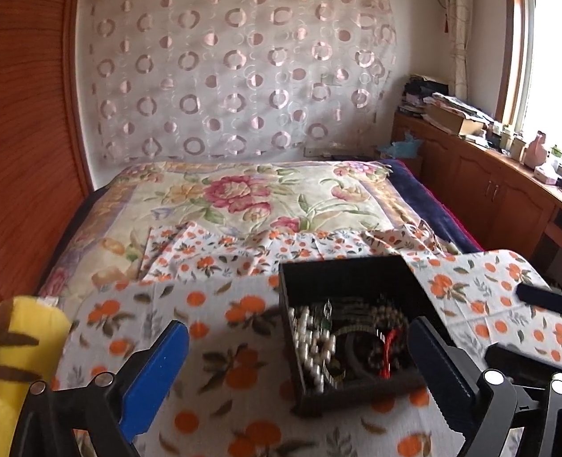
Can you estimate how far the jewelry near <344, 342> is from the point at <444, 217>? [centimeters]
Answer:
97.4 cm
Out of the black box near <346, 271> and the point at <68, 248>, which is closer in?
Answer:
the black box near <346, 271>
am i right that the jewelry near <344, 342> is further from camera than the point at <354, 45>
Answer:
nope
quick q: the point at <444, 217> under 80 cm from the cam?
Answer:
nope
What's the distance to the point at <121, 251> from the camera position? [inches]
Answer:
27.4 in
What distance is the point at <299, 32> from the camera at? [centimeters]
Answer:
155.9 cm
